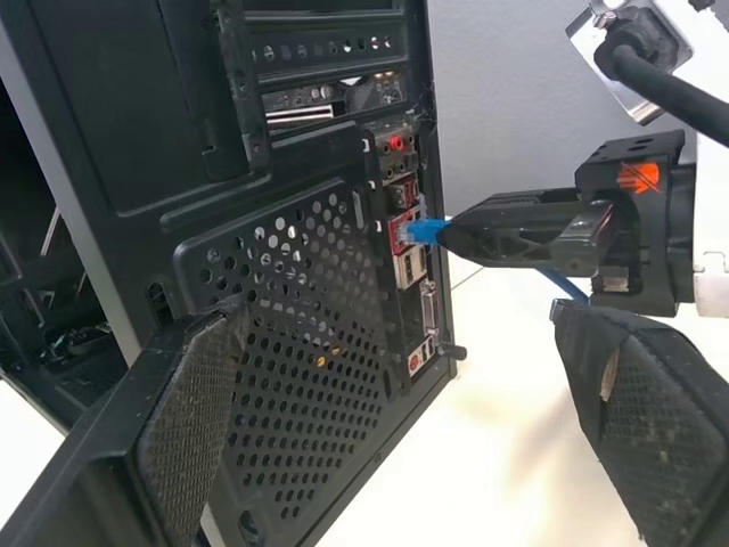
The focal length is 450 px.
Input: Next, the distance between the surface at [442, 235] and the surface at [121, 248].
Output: about 0.146 m
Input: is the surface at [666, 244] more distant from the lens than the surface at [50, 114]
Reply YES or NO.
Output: YES
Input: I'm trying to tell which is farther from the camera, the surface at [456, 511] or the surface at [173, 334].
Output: the surface at [456, 511]
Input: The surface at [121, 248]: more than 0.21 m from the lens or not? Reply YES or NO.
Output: NO
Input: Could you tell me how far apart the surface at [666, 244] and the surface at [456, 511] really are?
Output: about 0.165 m
